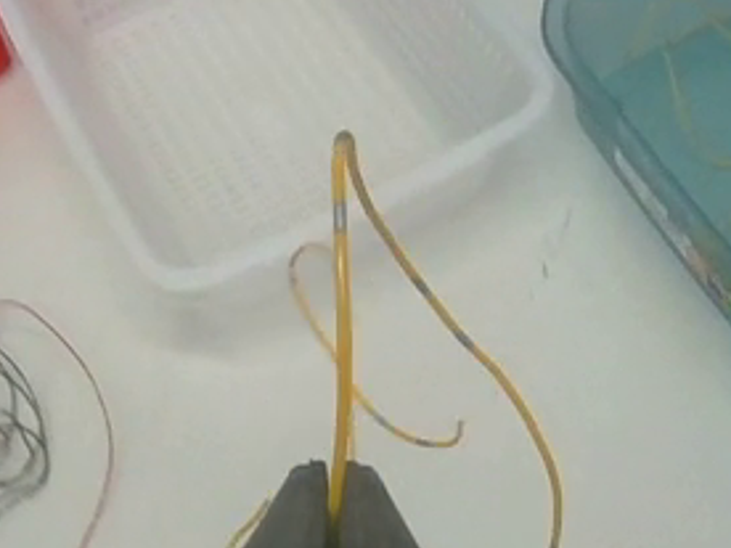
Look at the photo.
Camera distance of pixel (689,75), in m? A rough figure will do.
0.74 m

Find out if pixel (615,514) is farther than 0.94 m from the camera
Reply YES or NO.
NO

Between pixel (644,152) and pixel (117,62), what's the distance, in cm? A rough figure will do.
40 cm

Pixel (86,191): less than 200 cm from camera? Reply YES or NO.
YES

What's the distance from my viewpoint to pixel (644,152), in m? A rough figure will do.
0.60 m

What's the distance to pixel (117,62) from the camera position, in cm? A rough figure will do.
78 cm

